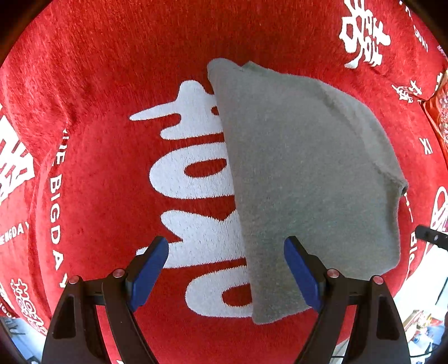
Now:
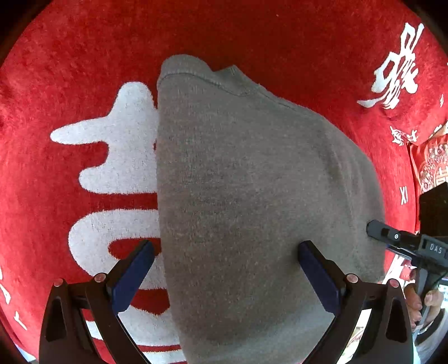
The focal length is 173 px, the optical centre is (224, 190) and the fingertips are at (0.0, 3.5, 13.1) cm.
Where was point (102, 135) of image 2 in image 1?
[174, 110]
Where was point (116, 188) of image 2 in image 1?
[189, 134]
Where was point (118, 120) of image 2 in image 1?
[183, 101]
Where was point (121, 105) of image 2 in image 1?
[183, 94]
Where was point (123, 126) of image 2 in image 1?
[187, 104]
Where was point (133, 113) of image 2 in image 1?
[193, 96]
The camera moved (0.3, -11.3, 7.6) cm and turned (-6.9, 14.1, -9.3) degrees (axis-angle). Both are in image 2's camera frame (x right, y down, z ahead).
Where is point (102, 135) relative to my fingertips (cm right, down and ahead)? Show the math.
Same point in image 1: (174, 110)
Lens distortion: too large to triangulate
Depth: about 11.9 cm
Right of the camera: about -10.8 cm
Down from the camera: about -4.8 cm
From the fingertips = (right, down, depth) - fingertips = (-10.8, -4.8, 11.9) - (0.0, 3.5, 13.1) = (-10.8, -8.3, -1.2) cm
Is that point where the fingertips would close? no
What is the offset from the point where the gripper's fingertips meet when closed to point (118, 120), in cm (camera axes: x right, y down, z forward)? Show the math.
Same point in image 1: (183, 101)
Lens distortion: too large to triangulate
Depth: about 12.4 cm
Right of the camera: about -9.5 cm
Down from the camera: about -6.3 cm
From the fingertips = (right, down, depth) - fingertips = (-9.5, -6.3, 12.4) - (0.0, 3.5, 13.1) = (-9.5, -9.8, -0.7) cm
Is that point where the fingertips would close? no
